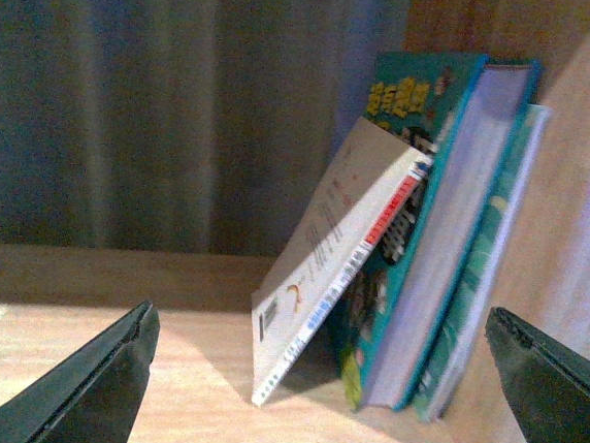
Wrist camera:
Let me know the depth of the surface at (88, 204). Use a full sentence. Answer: The z-distance from the camera to the surface at (88, 204) is 56.1 cm.
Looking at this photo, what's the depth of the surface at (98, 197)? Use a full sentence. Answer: From the look of it, the surface at (98, 197) is 55.8 cm from the camera.
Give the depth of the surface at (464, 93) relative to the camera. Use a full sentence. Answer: The distance between the camera and the surface at (464, 93) comes out to 21.7 cm.
